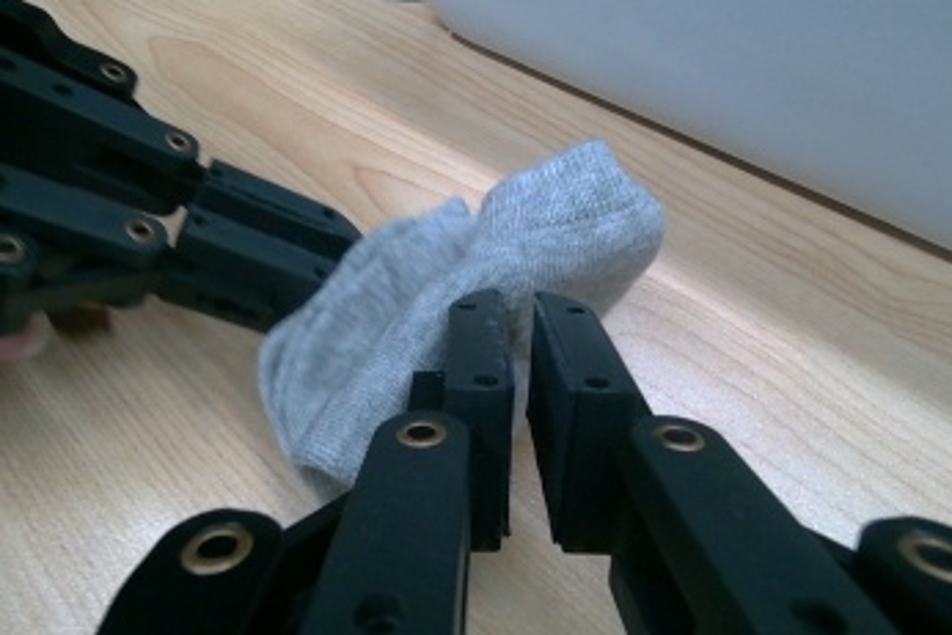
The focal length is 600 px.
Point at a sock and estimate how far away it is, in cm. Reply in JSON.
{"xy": [491, 251], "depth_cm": 9.5}
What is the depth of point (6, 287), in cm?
10.0
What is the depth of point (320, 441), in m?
0.09
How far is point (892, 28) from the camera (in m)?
0.12
